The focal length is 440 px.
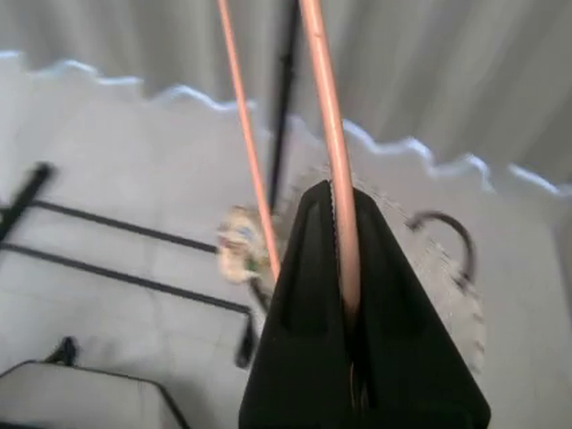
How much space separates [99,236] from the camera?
1186 mm

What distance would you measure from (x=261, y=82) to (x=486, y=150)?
2.430 feet

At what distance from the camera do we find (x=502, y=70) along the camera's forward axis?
111.4 centimetres

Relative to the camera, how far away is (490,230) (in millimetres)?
1323

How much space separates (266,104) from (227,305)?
65.0 cm

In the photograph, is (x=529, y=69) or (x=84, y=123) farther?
(x=84, y=123)

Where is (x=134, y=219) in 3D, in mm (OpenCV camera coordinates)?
(-425, 13, 1230)

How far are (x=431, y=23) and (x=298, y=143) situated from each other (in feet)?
1.802

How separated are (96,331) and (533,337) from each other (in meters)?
1.126

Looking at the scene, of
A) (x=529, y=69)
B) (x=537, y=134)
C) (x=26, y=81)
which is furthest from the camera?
(x=26, y=81)

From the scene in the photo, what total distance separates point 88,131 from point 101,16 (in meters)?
0.347

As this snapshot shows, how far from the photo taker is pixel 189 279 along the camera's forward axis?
1.143 metres

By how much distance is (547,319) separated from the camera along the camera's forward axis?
1.181 m

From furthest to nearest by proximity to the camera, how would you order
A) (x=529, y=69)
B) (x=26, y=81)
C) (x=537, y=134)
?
(x=26, y=81) > (x=537, y=134) > (x=529, y=69)

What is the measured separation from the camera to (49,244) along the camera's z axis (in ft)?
3.804

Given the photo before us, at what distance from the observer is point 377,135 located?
4.633 feet

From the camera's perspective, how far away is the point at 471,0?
990mm

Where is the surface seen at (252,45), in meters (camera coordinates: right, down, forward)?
(-0.098, -0.500, 1.280)

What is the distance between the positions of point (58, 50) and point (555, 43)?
4.894ft

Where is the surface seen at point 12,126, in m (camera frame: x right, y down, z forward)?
(-0.849, -0.275, 1.360)

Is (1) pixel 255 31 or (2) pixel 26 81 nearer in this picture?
(1) pixel 255 31

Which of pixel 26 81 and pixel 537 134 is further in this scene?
pixel 26 81

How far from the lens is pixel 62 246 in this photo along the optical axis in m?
1.161
